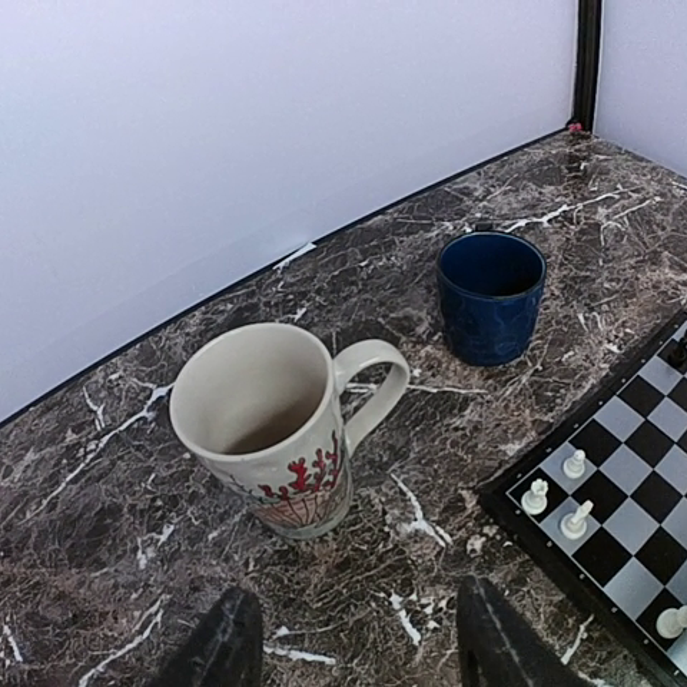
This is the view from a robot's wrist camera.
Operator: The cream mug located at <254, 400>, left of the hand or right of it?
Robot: left
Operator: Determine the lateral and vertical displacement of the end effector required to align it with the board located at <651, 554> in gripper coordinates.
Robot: 19.7 centimetres right; 14.6 centimetres down
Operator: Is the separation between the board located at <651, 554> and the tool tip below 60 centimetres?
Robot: yes
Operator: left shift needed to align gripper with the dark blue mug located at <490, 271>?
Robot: no
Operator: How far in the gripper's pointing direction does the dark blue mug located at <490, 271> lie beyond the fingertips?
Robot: 35.1 centimetres
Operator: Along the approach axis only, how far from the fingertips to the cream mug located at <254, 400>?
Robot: 21.2 centimetres
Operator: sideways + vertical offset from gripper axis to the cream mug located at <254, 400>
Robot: 6.5 centimetres left; 7.4 centimetres down
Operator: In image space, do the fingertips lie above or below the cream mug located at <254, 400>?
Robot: below
